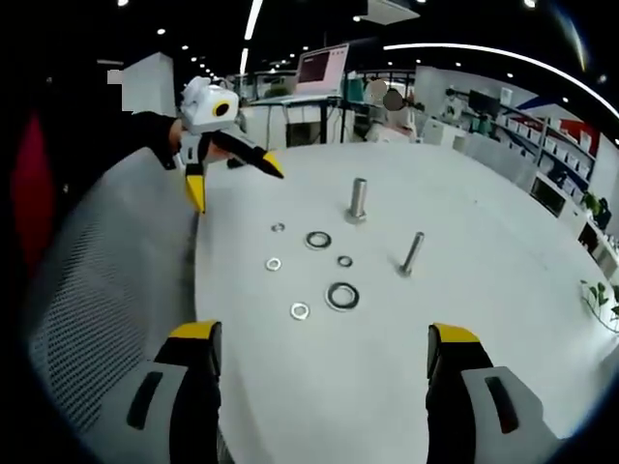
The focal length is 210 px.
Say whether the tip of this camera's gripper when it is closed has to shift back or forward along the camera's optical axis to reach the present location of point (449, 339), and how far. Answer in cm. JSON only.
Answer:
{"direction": "back", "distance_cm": 4.9}

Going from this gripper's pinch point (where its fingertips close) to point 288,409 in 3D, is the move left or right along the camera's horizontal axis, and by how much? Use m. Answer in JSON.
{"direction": "left", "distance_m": 0.026}

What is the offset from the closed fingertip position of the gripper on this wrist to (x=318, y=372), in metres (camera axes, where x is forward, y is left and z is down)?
(0.020, 0.002, 0.053)

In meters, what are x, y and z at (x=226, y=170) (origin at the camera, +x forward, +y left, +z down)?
(0.490, 0.238, -0.176)

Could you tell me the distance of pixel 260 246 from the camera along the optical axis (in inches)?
10.42

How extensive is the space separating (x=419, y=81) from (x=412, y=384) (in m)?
4.702

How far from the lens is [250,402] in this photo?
0.120m

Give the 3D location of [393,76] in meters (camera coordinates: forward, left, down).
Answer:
(3.194, -1.655, -3.443)

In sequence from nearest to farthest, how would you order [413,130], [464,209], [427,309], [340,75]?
[427,309], [464,209], [340,75], [413,130]

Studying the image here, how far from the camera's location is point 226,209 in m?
0.339

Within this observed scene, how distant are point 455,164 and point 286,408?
2.826 feet

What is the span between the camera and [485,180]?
54.1cm

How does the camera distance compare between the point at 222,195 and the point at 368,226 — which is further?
the point at 222,195

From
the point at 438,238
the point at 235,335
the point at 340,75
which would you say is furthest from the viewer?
the point at 340,75

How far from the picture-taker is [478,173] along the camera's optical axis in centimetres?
59.2

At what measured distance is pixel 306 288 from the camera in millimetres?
216

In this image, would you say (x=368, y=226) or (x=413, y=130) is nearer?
(x=368, y=226)

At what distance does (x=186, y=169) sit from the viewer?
215 millimetres

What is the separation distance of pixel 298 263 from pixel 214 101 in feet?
0.791

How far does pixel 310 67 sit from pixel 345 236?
0.903m

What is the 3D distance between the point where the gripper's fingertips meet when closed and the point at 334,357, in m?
0.055

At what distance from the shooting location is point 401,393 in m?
0.124

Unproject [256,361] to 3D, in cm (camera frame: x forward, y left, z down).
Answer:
(15.2, 5.2, 11.0)

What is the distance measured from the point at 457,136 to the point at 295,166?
11.626 feet

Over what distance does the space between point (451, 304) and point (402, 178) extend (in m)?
0.353

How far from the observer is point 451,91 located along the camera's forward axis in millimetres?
2562

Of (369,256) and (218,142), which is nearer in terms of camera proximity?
(369,256)
